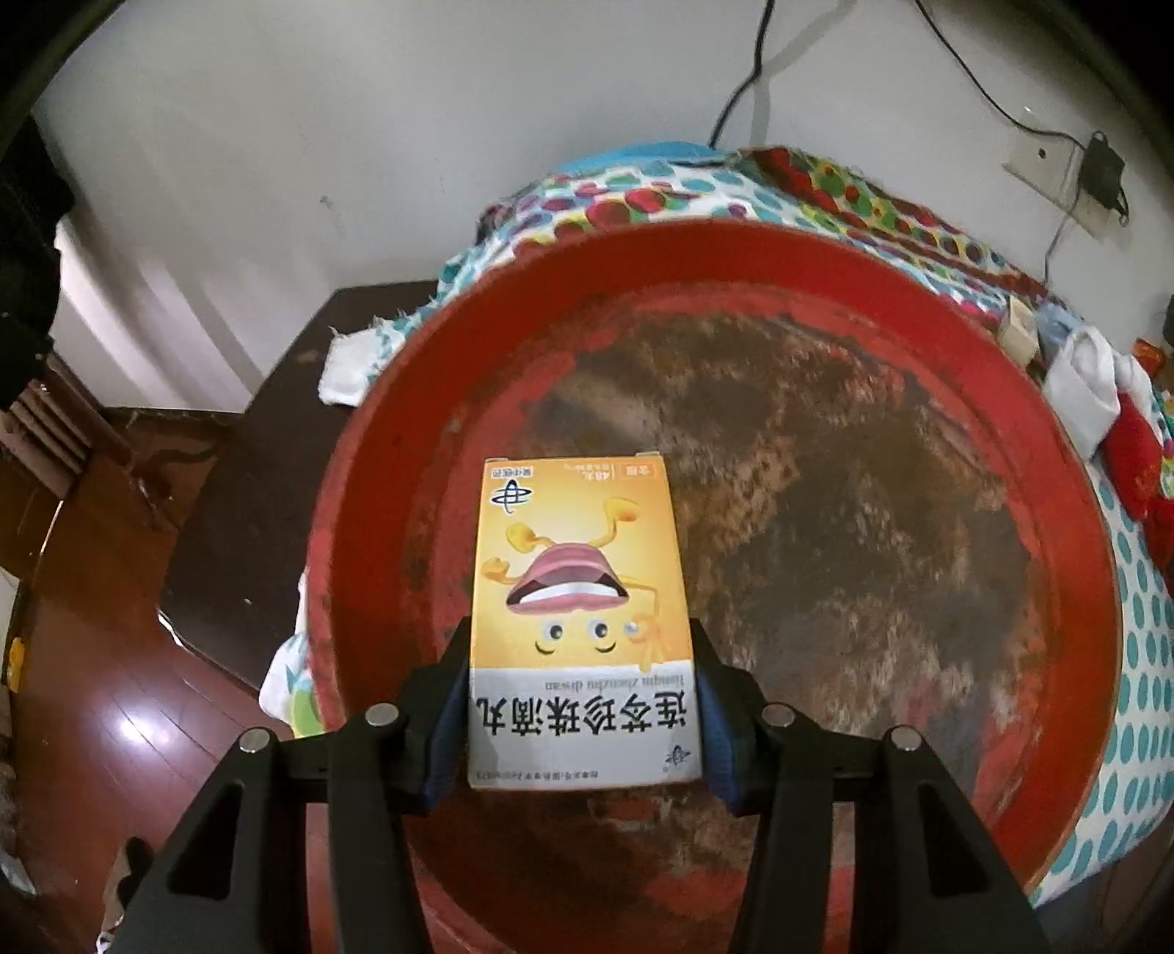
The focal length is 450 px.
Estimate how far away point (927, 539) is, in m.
0.140
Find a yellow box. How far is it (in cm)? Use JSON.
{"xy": [580, 660], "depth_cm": 9.4}
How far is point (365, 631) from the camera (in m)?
0.113
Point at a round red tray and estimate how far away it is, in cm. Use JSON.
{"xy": [894, 544], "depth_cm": 14.1}
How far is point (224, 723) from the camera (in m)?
0.705
